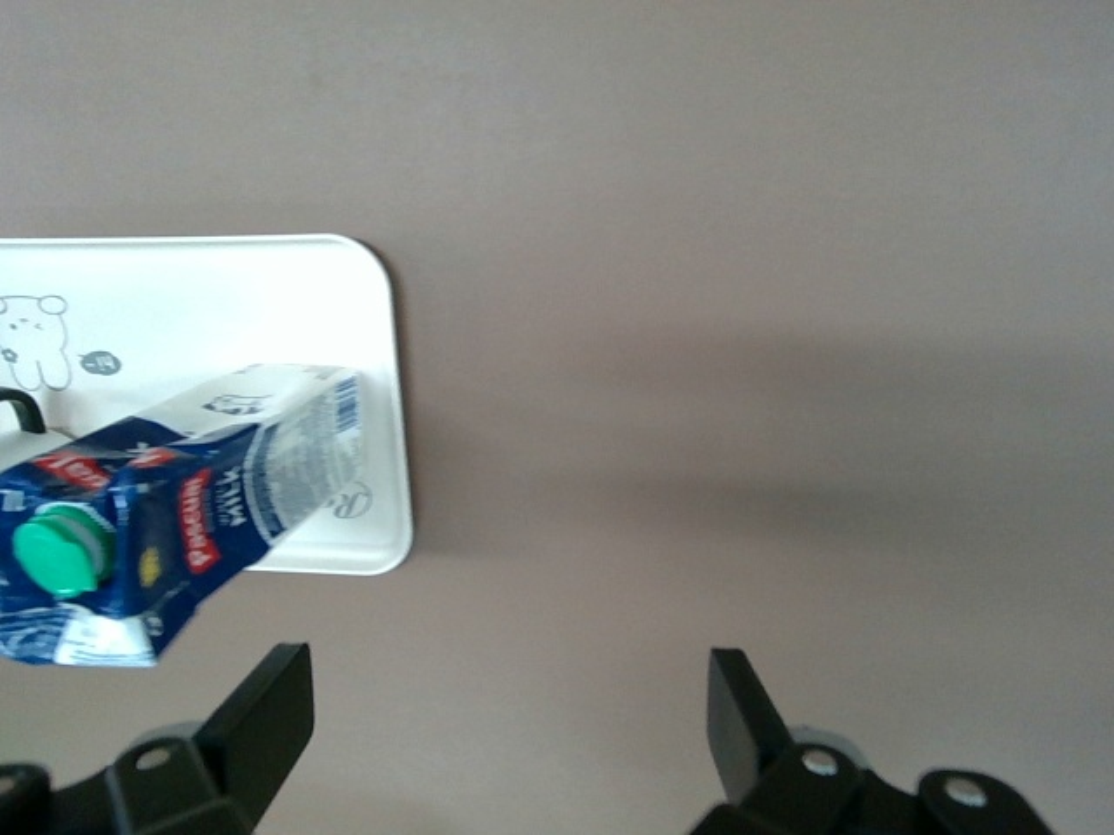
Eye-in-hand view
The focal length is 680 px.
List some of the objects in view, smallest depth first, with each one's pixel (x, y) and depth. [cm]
- blue milk carton: [112, 538], 24.2 cm
- white tray: [100, 331], 42.4 cm
- black handle object: [30, 418], 42.7 cm

